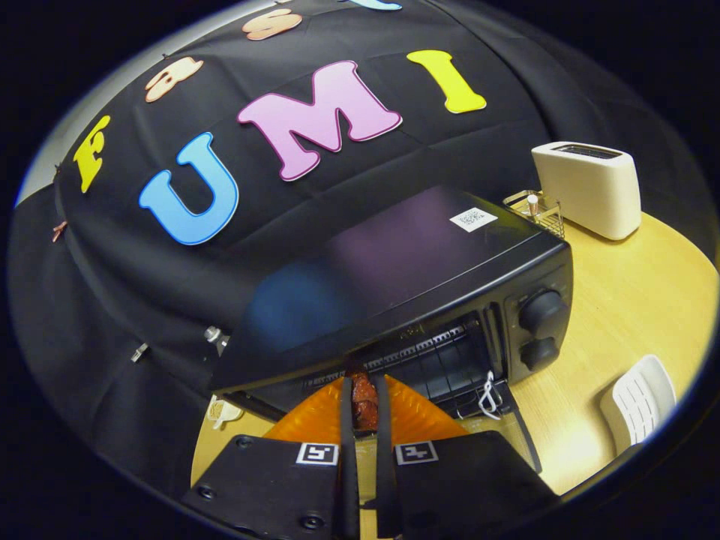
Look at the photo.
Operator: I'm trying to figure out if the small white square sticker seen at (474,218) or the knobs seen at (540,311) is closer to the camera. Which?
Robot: knobs
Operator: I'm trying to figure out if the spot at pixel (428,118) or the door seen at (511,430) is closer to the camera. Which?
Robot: door seen at (511,430)
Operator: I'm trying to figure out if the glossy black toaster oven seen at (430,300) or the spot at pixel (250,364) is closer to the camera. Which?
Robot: glossy black toaster oven seen at (430,300)
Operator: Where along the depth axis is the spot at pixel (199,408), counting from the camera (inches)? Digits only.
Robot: 30.7
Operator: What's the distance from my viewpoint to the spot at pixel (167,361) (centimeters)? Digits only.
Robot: 81.1
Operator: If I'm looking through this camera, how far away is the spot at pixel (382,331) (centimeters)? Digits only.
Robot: 14.3
